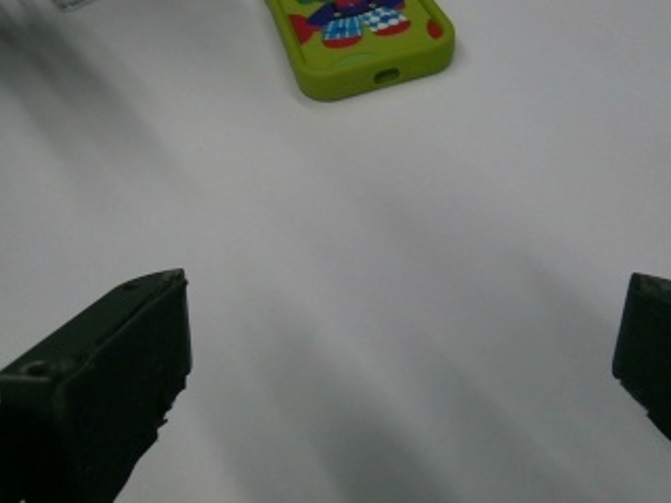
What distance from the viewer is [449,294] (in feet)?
0.486

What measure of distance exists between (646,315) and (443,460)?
7.1cm

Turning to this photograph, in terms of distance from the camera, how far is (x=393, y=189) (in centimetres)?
17.4

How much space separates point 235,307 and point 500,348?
87 millimetres

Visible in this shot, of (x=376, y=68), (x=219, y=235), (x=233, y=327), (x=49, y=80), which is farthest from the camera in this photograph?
(x=49, y=80)

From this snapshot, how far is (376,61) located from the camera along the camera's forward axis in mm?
197

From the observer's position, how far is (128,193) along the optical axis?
0.625ft

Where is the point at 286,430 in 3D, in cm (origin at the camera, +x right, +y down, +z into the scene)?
(-1.4, 5.2, 13.3)

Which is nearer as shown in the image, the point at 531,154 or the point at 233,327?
the point at 233,327

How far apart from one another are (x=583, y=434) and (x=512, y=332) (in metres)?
0.033

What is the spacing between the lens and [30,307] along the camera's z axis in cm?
16.7

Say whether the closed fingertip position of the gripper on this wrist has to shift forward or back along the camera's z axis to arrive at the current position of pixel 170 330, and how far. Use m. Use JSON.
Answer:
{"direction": "back", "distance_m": 0.034}

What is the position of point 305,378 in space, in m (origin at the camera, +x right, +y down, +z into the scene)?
(-0.009, 0.039, 0.140)

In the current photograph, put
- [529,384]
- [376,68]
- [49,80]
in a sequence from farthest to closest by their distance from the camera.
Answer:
[49,80]
[376,68]
[529,384]

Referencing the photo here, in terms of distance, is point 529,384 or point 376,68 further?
point 376,68

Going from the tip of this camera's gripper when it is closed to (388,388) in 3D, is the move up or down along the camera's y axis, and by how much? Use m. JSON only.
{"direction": "down", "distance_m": 0.034}

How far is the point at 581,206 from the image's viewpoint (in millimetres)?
159

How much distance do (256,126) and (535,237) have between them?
0.125m

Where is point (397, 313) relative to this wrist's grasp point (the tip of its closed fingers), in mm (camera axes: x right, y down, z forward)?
(6, 14, 35)

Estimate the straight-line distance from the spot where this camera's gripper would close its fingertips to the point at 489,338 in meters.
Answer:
0.048

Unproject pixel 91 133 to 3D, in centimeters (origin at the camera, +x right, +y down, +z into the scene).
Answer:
(-11.2, -5.4, 21.4)

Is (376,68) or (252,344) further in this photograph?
(376,68)

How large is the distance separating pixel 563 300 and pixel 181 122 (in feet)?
0.570

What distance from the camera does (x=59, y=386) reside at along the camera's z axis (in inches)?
2.22

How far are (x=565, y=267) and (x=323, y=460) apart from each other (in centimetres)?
9.8

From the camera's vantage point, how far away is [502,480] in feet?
0.388

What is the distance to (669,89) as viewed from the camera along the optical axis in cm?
18.4
